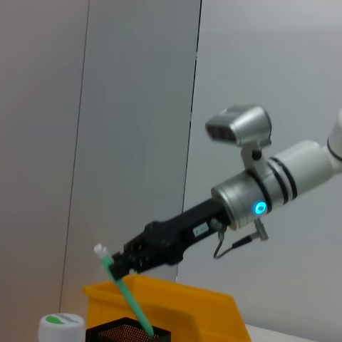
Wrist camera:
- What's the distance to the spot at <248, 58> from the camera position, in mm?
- 1007 mm
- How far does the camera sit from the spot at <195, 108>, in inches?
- 41.3 in
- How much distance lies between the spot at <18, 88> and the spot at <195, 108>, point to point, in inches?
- 21.3 in
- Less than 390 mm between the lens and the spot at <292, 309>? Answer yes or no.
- no
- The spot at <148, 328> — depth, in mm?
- 507 mm
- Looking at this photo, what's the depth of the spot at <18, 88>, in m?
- 0.580 m
